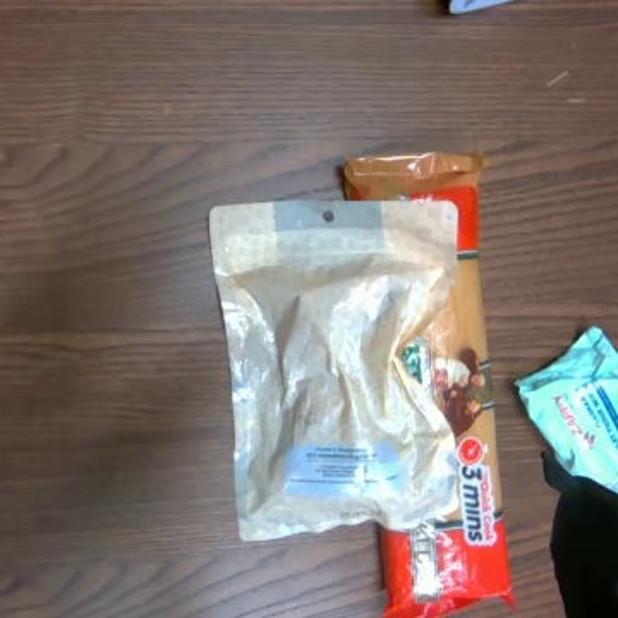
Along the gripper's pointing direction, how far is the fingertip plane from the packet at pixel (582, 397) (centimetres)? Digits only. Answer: 25.8
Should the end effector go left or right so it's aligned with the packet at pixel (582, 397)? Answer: right
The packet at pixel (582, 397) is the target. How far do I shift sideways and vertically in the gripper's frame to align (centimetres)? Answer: right by 23.6, down by 15.7
